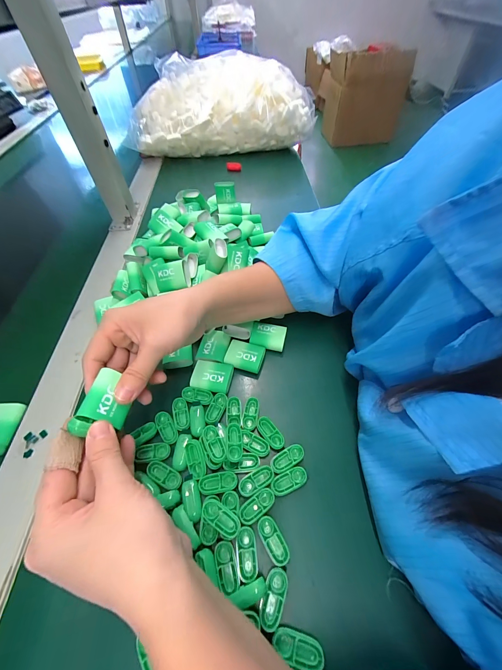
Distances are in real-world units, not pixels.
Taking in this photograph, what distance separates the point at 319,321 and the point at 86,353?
0.261m

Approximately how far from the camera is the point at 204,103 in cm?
59.7

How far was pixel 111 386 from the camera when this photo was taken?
0.688 feet

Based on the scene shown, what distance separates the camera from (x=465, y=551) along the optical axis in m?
0.154

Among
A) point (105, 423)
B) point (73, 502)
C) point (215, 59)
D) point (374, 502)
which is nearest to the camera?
point (73, 502)

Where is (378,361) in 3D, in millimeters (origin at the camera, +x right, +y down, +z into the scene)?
(117, 25, 240)

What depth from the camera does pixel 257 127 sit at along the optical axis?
62.7 centimetres

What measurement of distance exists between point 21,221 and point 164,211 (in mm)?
804

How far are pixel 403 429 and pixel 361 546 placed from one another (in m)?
0.106

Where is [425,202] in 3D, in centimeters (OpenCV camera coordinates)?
(13.3, -10.1, 20.1)

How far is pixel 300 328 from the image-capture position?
1.104ft

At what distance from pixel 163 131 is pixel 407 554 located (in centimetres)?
80.9

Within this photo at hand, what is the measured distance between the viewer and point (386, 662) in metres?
0.177

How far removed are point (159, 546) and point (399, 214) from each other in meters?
0.288

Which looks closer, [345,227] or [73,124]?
[345,227]

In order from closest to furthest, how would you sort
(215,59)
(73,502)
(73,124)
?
(73,502) < (73,124) < (215,59)

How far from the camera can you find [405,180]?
219mm

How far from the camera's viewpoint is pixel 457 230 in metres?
0.169

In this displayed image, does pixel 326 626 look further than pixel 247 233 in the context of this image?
No

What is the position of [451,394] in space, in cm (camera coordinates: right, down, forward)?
(14.3, 4.3, 18.8)

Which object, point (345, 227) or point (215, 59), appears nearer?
point (345, 227)

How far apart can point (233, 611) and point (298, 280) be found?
274mm

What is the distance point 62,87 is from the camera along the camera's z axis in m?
0.339
